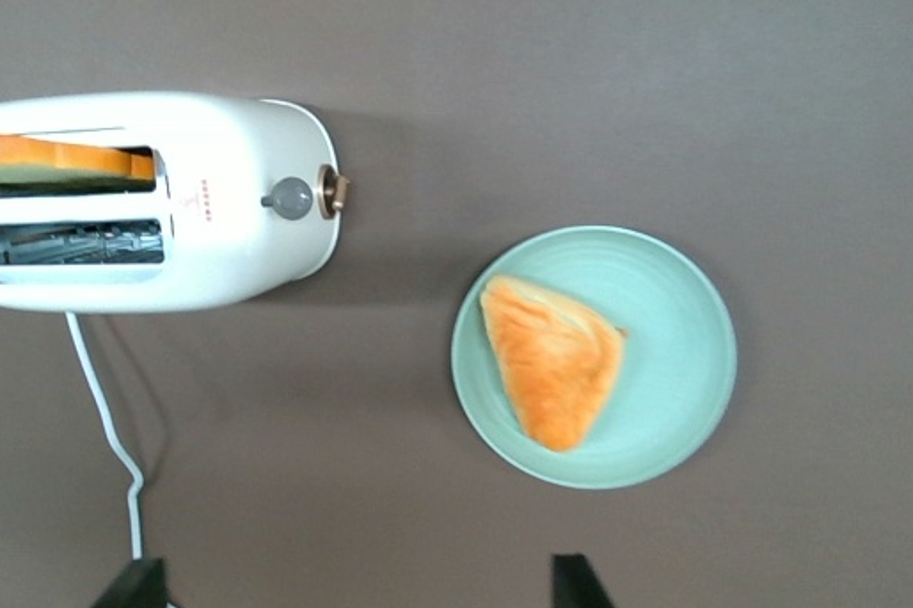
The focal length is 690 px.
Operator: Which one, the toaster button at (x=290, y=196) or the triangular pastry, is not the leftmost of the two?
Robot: the triangular pastry
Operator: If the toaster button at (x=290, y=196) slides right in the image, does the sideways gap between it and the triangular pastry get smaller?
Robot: yes
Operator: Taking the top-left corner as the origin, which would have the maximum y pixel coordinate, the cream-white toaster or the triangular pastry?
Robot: the triangular pastry
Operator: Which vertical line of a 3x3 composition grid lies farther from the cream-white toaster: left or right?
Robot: right
